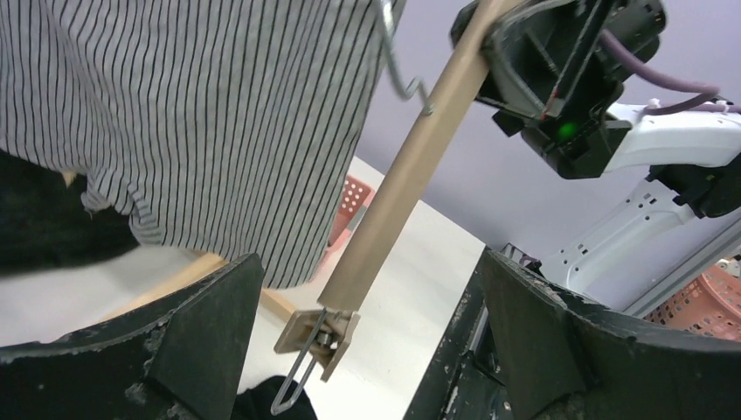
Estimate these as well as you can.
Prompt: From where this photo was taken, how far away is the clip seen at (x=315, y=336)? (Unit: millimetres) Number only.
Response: 165

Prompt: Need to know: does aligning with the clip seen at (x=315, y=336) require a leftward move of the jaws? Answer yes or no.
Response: Yes.

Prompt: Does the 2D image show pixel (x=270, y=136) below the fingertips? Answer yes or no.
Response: No.

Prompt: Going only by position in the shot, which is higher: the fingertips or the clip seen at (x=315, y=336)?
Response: The fingertips.

